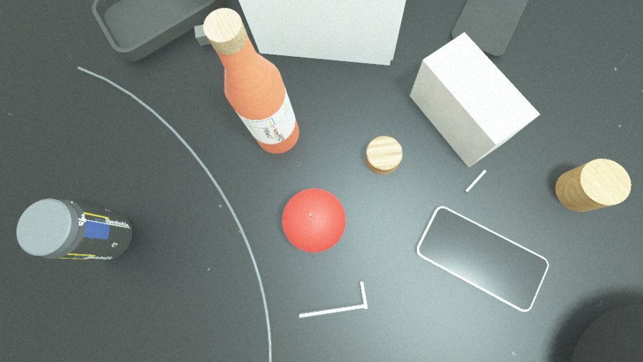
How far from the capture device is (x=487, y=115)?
394 millimetres

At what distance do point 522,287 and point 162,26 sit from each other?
2.016ft

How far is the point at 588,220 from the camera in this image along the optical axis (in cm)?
45.0

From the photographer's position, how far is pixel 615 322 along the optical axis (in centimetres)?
39.3

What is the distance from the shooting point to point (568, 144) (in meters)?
0.473

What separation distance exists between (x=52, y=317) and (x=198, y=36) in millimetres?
423

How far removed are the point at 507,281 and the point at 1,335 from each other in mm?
636

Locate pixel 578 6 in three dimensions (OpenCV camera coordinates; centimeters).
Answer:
(36.6, -24.9, 51.9)

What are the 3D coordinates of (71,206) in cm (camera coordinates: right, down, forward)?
(-26.9, 2.7, 39.1)

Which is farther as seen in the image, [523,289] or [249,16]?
[249,16]

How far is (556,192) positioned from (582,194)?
0.045m

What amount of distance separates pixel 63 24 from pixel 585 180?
76.3 cm

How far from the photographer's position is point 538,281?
43.0cm

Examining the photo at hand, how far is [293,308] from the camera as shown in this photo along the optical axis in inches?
17.68

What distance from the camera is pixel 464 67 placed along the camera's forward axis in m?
0.410

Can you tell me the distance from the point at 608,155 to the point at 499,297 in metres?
0.236

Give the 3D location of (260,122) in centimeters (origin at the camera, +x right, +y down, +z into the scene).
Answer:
(-6.6, -6.3, 39.1)

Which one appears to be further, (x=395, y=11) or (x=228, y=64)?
(x=395, y=11)

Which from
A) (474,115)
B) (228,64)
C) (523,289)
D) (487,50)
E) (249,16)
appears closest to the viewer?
(228,64)

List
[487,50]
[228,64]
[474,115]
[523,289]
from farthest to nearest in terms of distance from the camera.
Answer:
[487,50] → [523,289] → [474,115] → [228,64]

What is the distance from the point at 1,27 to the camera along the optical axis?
57.8 centimetres

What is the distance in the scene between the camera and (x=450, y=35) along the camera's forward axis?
0.521 m

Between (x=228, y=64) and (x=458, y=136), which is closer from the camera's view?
(x=228, y=64)
